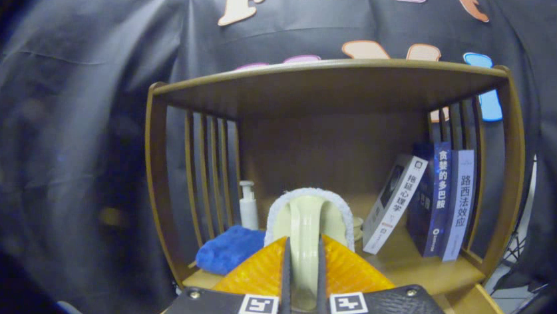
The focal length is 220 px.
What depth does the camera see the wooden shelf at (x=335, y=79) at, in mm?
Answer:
Around 279 millimetres
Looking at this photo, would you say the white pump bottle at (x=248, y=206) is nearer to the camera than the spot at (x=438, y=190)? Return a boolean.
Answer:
False
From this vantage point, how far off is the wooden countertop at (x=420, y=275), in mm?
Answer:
Around 269 millimetres
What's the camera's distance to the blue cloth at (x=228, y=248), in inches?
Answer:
Around 14.6 inches
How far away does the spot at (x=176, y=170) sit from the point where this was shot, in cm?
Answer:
Around 70.6 centimetres
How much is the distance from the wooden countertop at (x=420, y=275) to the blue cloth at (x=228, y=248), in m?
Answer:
Around 0.359 metres
